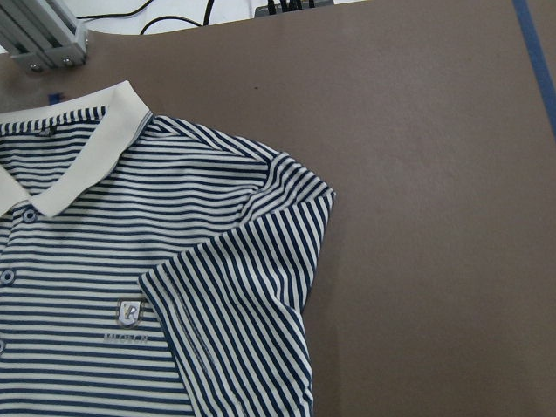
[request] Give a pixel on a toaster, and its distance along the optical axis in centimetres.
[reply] no toaster in this image
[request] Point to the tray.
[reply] not in this picture
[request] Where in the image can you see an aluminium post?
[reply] 41,35
